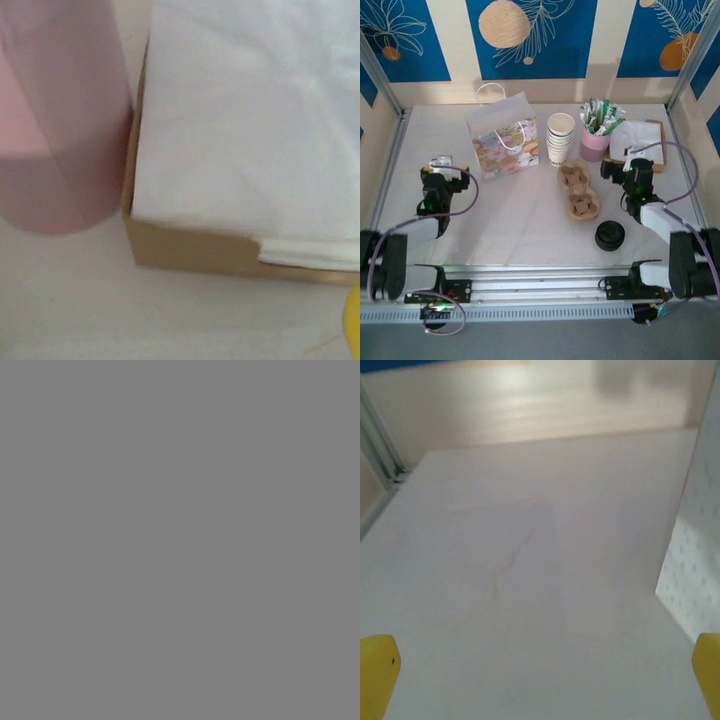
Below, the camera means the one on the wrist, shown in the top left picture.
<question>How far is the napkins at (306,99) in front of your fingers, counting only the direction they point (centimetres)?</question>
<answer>14.6</answer>
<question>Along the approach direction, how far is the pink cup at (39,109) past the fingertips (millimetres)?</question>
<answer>82</answer>
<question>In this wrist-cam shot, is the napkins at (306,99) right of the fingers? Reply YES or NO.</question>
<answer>YES</answer>
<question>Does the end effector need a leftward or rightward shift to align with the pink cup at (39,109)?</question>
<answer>left</answer>
